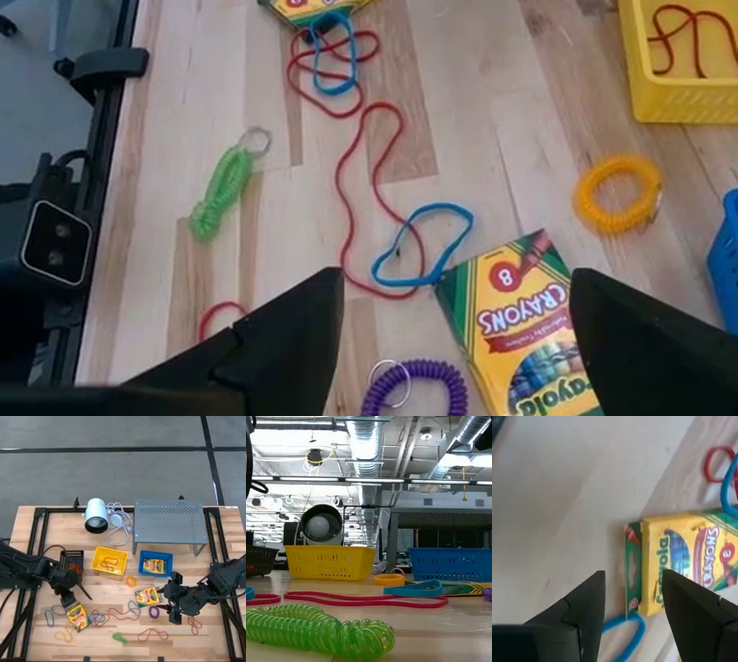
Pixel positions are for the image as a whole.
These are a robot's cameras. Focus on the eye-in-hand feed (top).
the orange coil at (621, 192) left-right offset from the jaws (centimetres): right 12.1
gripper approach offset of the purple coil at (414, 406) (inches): 4.3
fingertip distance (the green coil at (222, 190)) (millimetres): 259
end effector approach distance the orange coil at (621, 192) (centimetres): 19.3
